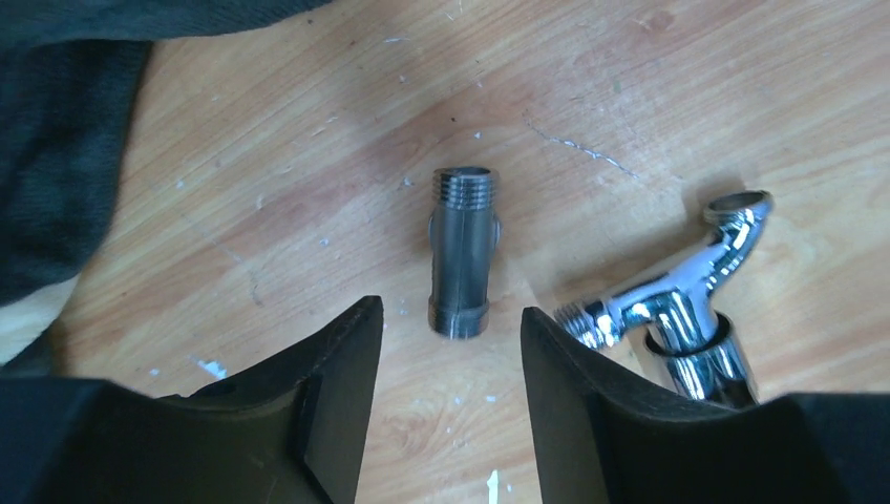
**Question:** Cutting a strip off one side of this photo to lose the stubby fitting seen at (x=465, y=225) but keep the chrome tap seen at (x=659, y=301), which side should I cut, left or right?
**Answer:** left

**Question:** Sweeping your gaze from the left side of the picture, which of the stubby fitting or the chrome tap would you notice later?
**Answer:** the chrome tap

